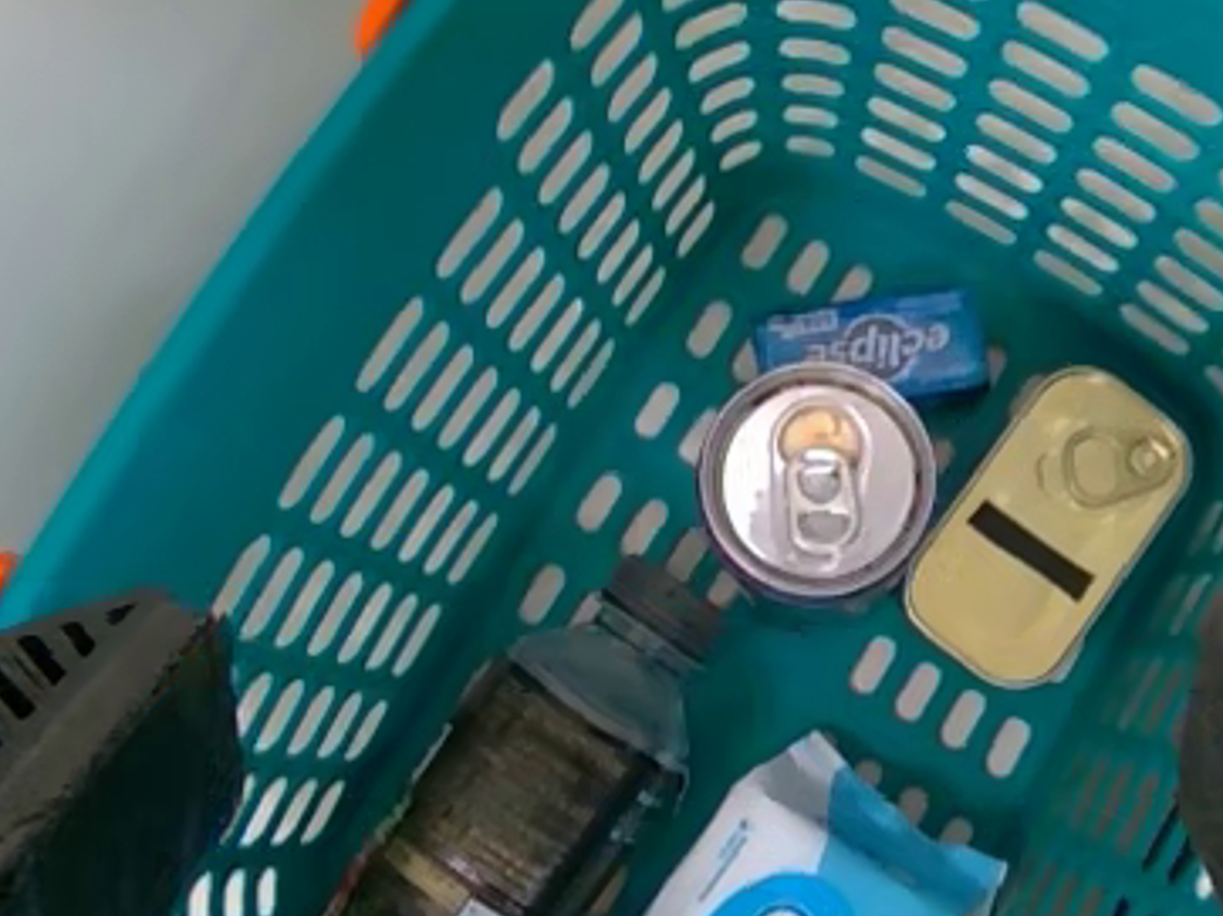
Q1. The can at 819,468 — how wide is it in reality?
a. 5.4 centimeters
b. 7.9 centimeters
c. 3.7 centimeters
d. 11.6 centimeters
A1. a. 5.4 centimeters

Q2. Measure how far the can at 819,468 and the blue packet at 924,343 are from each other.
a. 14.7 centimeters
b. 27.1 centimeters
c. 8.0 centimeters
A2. a. 14.7 centimeters

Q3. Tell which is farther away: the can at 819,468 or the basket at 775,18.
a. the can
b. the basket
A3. b. the basket

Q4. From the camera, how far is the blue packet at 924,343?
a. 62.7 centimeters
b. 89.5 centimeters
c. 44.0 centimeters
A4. c. 44.0 centimeters

